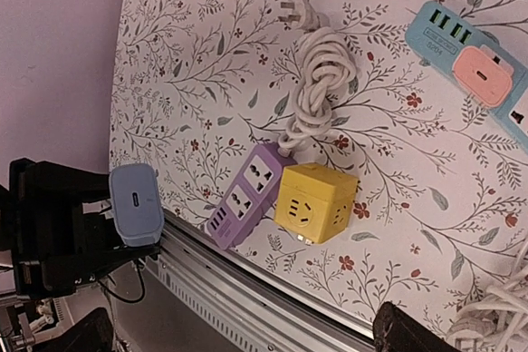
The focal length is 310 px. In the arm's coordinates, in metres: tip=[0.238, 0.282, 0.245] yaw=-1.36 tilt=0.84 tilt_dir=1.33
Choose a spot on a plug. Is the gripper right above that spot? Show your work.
Plug: at (315, 194)
Going straight down, the gripper lands at: (417, 203)
Error right in the picture: about -0.082 m
Error up in the picture: about 0.010 m
Picture right, in the arm's axes = (cos(yaw), sin(yaw)) = (cos(-1.36), sin(-1.36)) = (0.209, -0.978)
Picture up, in the arm's axes = (-sin(yaw), cos(yaw)) = (0.978, 0.209)
Move = error right * picture right + error up * picture up = -0.082 * (0.209, -0.978) + 0.010 * (0.978, 0.209) = (-0.007, 0.082) m
Target = tip + move = (0.238, 0.282) + (-0.007, 0.082) = (0.231, 0.364) m
Length of the move = sqrt((-0.007)^2 + 0.082^2) = 0.082 m
Lined up (within 0.02 m)? 0.082 >= 0.02, so no
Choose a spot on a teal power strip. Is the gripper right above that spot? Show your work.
Teal power strip: at (438, 35)
Going straight down, the gripper lands at: (417, 203)
Error right in the picture: about 0.029 m
Error up in the picture: about 0.147 m
Picture right, in the arm's axes = (cos(yaw), sin(yaw)) = (cos(-1.36), sin(-1.36)) = (0.209, -0.978)
Picture up, in the arm's axes = (-sin(yaw), cos(yaw)) = (0.978, 0.209)
Move = error right * picture right + error up * picture up = 0.029 * (0.209, -0.978) + 0.147 * (0.978, 0.209) = (0.150, 0.002) m
Target = tip + move = (0.238, 0.282) + (0.150, 0.002) = (0.388, 0.284) m
Length of the move = sqrt(0.150^2 + 0.002^2) = 0.150 m
Lined up (within 0.02 m)? 0.150 >= 0.02, so no
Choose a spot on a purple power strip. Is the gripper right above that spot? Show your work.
Purple power strip: at (251, 194)
Going straight down, the gripper lands at: (417, 203)
Error right in the picture: about -0.186 m
Error up in the picture: about -0.005 m, after correcting for the viewing angle (in raw pixels, the point is above the landing spot)
Picture right, in the arm's axes = (cos(yaw), sin(yaw)) = (cos(-1.36), sin(-1.36)) = (0.209, -0.978)
Picture up, in the arm's axes = (-sin(yaw), cos(yaw)) = (0.978, 0.209)
Move = error right * picture right + error up * picture up = -0.186 * (0.209, -0.978) + (-0.005) * (0.978, 0.209) = (-0.044, 0.181) m
Target = tip + move = (0.238, 0.282) + (-0.044, 0.181) = (0.194, 0.463) m
Length of the move = sqrt((-0.044)^2 + 0.181^2) = 0.186 m
Lined up (within 0.02 m)? 0.186 >= 0.02, so no
